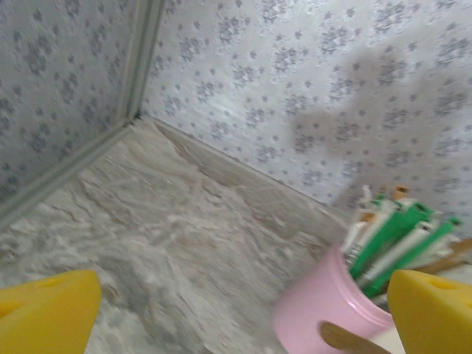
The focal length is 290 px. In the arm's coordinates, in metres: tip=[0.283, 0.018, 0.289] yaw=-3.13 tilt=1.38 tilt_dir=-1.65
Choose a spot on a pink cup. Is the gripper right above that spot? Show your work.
Pink cup: pixel (302, 317)
Going straight down, the gripper lands: below the picture
Offset right in the picture: about 0.167 m
Offset up in the picture: about 0.119 m
Picture right, in the arm's axes = (cos(yaw), sin(yaw)) = (cos(-3.13), sin(-3.13)) = (-1.000, -0.012)
Picture up, in the arm's axes = (-sin(yaw), cos(yaw)) = (0.012, -1.000)
Move = offset right * picture right + offset up * picture up = 0.167 * (-1.000, -0.012) + 0.119 * (0.012, -1.000) = (-0.166, -0.121) m
New position = tip + move = (0.283, 0.018) + (-0.166, -0.121) = (0.117, -0.103) m
Length of the move = sqrt((-0.166)^2 + (-0.121)^2) = 0.205 m
Lined up (within 0.02 m)? 0.205 >= 0.02, so no
